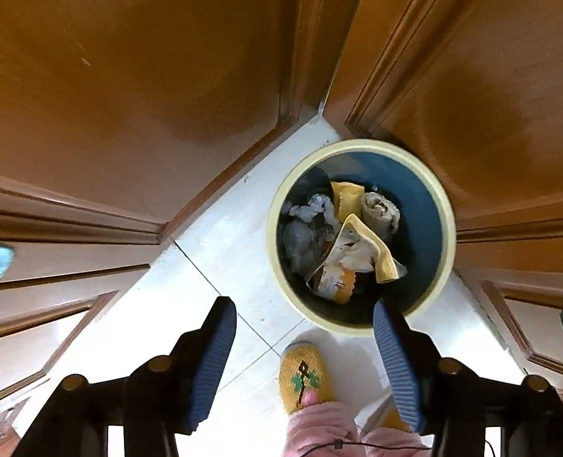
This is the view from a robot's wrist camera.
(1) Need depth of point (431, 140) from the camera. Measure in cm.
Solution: 32.9 cm
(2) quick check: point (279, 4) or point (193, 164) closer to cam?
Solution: point (279, 4)
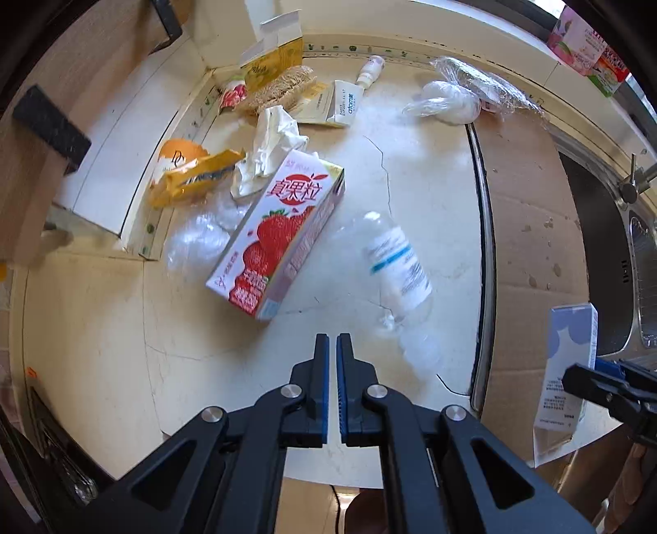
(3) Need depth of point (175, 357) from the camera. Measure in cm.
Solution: 20.8 cm
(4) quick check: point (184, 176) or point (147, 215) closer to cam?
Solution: point (184, 176)
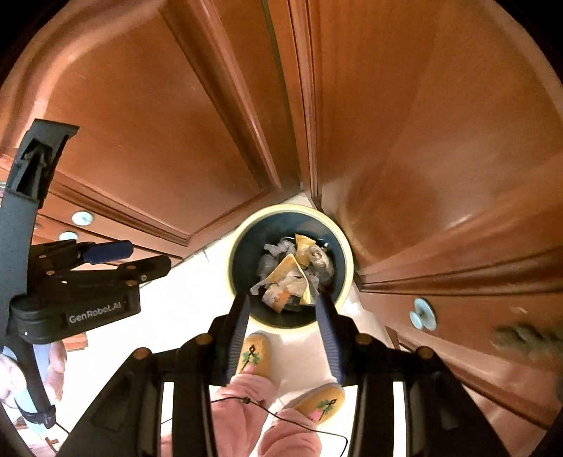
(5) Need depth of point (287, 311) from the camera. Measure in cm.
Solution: 49.3 cm
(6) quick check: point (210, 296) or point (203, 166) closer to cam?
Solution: point (203, 166)
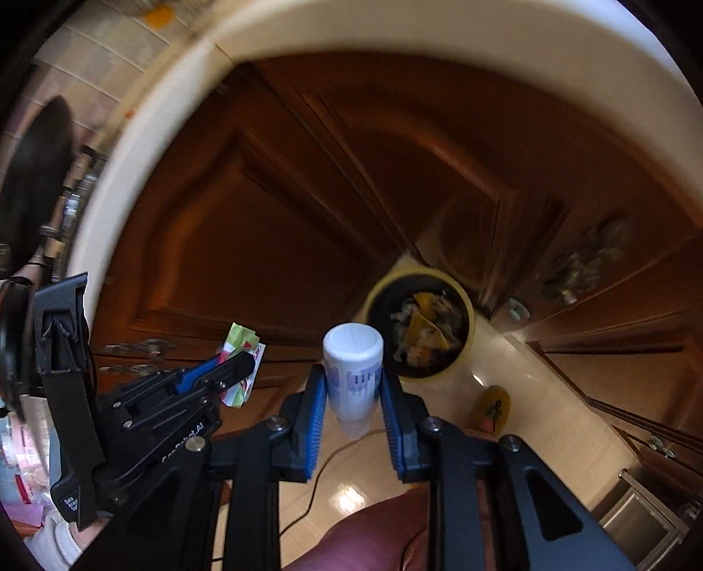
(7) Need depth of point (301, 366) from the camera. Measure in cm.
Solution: 74.5 cm
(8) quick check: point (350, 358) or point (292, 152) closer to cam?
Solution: point (350, 358)
